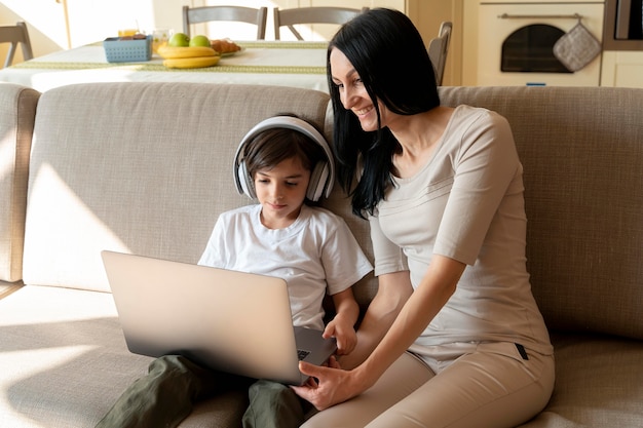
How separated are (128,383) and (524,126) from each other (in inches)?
38.6

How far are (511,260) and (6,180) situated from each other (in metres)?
1.36

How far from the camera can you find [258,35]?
3.97m

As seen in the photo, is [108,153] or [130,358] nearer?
[130,358]

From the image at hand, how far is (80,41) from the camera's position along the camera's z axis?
5312 mm

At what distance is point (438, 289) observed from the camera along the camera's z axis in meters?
1.48

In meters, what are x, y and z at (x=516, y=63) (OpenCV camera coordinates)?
(1.11, -0.86, 4.70)

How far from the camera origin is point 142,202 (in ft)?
6.67

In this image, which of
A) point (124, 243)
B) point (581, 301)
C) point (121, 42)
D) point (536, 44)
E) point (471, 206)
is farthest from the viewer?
point (536, 44)

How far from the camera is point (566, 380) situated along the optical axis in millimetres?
1623

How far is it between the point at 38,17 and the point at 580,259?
14.9 feet

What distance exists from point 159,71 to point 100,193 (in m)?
1.14

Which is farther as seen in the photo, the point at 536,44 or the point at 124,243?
the point at 536,44

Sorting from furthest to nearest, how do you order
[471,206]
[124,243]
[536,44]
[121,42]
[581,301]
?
[536,44] > [121,42] > [124,243] > [581,301] > [471,206]

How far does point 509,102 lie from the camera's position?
1770mm

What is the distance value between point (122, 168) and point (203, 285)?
70cm

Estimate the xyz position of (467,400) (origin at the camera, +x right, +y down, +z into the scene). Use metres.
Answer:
(0.25, 0.32, 1.42)

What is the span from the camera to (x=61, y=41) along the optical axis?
17.5 ft

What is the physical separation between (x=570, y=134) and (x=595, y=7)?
3019 millimetres

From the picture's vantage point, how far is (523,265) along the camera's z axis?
160 cm

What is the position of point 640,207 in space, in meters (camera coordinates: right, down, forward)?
(0.66, -0.01, 1.69)

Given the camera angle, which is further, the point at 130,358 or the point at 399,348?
the point at 130,358

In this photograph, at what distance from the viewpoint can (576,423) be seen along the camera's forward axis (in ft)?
4.72
